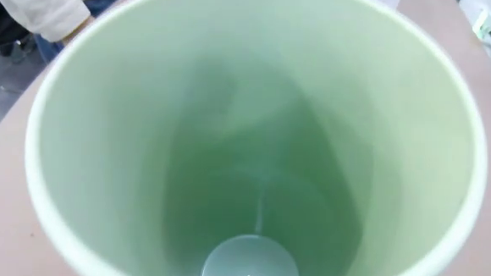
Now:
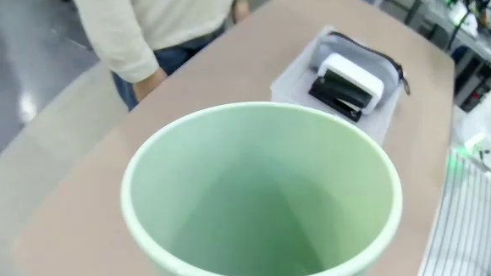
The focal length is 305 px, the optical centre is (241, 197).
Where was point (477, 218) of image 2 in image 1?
out of view
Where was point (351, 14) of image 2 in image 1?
out of view
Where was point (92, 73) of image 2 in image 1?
hidden
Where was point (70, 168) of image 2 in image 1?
hidden
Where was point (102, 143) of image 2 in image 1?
[20, 101]
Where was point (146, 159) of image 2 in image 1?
moved
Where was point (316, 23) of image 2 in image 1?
out of view
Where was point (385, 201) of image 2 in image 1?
on the gripper
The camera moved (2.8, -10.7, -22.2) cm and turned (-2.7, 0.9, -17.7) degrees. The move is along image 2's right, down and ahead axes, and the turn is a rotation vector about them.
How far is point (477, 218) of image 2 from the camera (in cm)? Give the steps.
Same point in image 1: out of view, so can't triangulate
Depth by eye ≈ 71.9 cm
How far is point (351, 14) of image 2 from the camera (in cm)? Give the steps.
Same point in image 1: out of view, so can't triangulate
Depth by eye ≈ 80.1 cm
